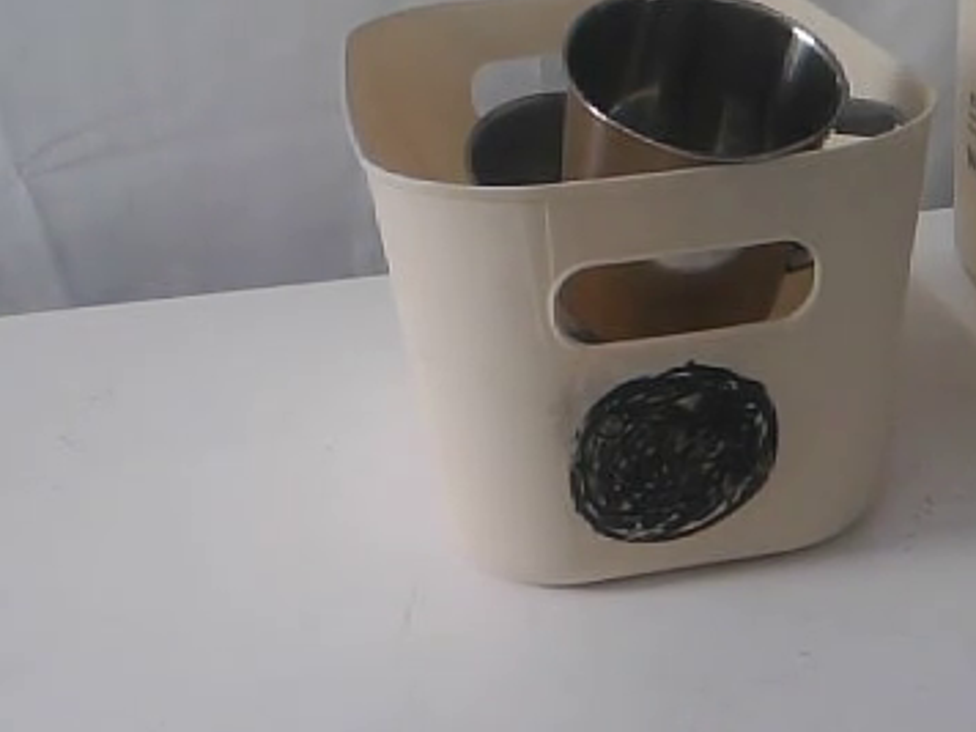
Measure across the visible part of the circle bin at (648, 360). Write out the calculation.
Physical span ≈ 17.1 cm
Edges: (399, 312), (914, 233)
Span in the image = sqrt((914 - 399)^2 + (312 - 233)^2) = 521 px
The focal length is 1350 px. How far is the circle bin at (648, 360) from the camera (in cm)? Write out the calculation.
Depth = focal length * physical span / span in the image = 1350 * 17.1 / 521 = 44.3 cm
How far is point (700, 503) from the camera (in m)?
0.481
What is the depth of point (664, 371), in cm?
44.7
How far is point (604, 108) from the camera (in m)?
0.530
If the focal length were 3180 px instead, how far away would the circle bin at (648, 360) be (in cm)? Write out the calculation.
Depth = focal length * physical span / span in the image = 3180 * 17.1 / 521 = 104.4 cm
